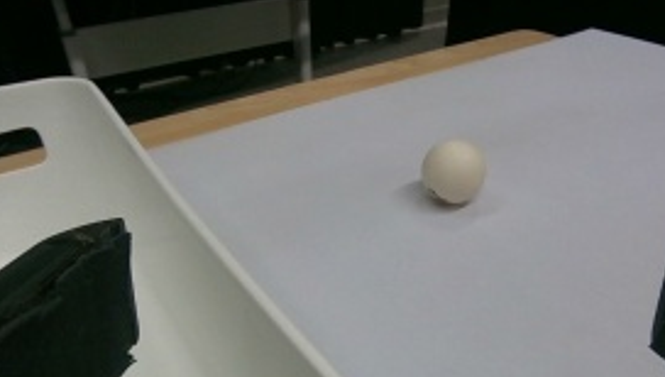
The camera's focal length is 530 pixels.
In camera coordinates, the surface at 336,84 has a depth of 58.0 cm.
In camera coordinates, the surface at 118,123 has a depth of 22.6 cm.
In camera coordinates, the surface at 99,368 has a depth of 7.6 cm.
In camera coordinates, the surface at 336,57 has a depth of 257.3 cm.
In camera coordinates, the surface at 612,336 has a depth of 24.2 cm.
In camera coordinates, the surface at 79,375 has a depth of 7.1 cm.
